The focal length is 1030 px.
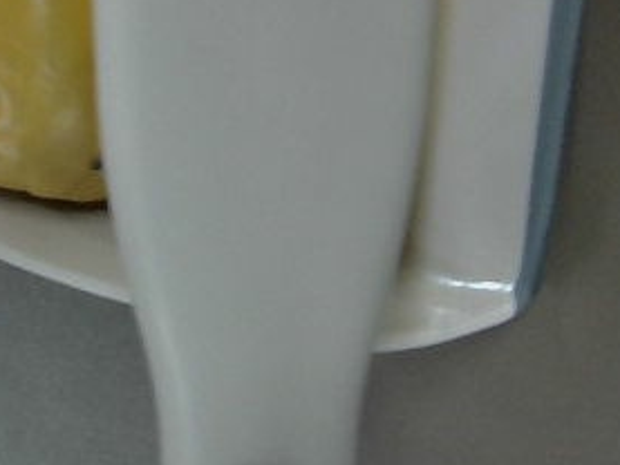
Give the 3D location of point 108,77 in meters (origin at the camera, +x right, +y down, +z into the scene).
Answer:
(-0.026, -0.020, 0.130)

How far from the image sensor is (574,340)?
200 mm

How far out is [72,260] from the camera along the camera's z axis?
194 millimetres

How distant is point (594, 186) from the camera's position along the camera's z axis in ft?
0.63

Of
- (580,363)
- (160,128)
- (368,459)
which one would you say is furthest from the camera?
(368,459)

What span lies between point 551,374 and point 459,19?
0.224ft

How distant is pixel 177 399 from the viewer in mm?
127

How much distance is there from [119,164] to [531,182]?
90 mm

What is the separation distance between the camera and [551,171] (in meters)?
0.19

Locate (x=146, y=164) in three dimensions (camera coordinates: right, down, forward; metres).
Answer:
(-0.020, -0.008, 0.126)

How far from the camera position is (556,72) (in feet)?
0.61

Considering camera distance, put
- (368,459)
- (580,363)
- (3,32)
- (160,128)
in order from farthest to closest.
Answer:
(368,459) > (580,363) > (3,32) > (160,128)

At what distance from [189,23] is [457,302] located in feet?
0.31

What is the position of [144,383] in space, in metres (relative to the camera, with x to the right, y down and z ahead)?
(-0.040, 0.036, 0.249)

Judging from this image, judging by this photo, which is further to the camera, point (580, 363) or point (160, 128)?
point (580, 363)

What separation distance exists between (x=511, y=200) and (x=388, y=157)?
0.07 metres

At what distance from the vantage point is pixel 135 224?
127mm

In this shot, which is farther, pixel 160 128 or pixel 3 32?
pixel 3 32

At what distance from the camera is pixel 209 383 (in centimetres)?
12.6

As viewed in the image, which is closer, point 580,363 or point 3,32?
point 3,32

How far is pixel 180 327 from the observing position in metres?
0.13

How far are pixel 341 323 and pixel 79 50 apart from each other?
75 mm
